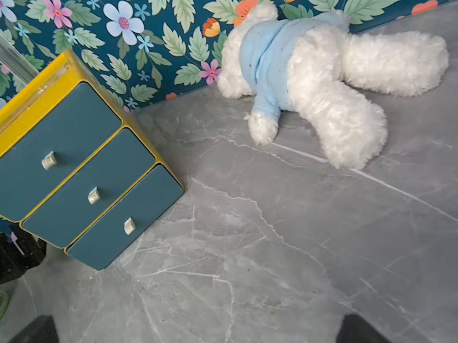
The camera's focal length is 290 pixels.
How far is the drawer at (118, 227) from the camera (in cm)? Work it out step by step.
Actual span ≈ 18.5 cm
Edges: (82, 261), (172, 177)
Span in pixels = √((172 - 82)² + (261 - 177)²) = 123 px
Depth = focal length · actual span / span in pixels = 290 · 18.5 / 123 = 43.6 cm
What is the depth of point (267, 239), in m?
0.352
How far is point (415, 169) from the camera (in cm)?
30.9
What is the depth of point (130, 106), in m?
0.775
